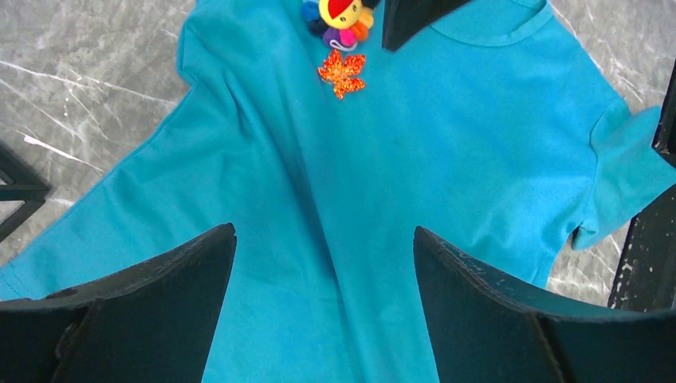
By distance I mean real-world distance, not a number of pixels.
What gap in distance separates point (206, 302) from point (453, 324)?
81mm

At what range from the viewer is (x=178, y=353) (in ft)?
0.319

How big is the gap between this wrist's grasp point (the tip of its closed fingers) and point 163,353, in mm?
76

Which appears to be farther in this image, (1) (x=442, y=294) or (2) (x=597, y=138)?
(2) (x=597, y=138)

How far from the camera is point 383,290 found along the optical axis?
0.946ft

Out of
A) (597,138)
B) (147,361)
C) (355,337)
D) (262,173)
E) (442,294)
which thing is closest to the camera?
(147,361)

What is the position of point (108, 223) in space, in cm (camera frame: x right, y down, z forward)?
(-18.6, 2.4, 27.7)

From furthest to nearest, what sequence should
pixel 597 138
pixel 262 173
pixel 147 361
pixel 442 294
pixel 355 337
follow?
pixel 597 138, pixel 262 173, pixel 355 337, pixel 442 294, pixel 147 361

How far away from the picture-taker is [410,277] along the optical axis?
29.6 cm

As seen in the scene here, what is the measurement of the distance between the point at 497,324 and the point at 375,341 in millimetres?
222

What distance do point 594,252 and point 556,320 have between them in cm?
36.1

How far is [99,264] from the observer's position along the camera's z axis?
10.70 inches

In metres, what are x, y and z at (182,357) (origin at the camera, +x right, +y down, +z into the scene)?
(-0.045, 0.048, 0.100)

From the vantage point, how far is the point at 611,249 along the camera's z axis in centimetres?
34.0

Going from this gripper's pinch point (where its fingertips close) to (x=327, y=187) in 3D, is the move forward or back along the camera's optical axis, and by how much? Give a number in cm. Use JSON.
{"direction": "forward", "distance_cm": 15.0}

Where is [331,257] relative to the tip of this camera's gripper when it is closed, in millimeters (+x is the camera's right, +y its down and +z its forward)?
(1, 34, 129)

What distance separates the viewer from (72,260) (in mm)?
269

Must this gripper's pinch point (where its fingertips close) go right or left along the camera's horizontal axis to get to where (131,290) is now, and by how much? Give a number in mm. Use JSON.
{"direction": "left", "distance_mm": 40}

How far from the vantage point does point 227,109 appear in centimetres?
28.0

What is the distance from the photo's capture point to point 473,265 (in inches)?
3.94

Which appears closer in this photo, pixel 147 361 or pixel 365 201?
pixel 147 361

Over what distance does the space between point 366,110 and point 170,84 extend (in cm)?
17.9

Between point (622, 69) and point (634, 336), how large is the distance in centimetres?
46.2

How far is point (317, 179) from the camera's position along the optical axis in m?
0.299

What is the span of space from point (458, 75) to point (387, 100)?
80mm

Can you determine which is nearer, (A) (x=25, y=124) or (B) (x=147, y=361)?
(B) (x=147, y=361)

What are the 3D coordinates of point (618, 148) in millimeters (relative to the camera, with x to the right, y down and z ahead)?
(260, -41, 315)
